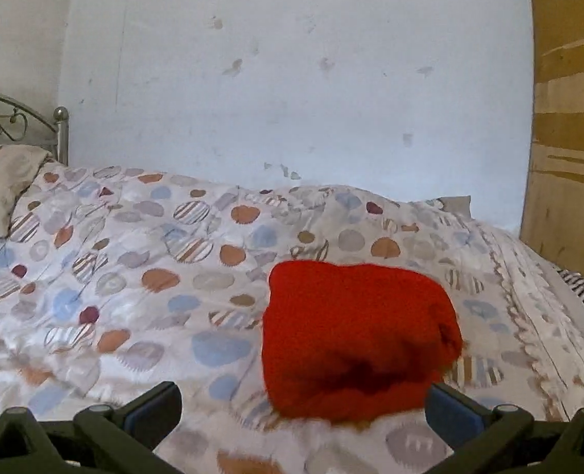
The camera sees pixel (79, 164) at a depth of 1736 millimeters.
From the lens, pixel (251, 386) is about 363 millimeters away.
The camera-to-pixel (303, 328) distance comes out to 332 millimeters.
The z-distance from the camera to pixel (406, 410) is 333 millimeters.
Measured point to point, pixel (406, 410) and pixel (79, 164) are 1933 millimeters apart.
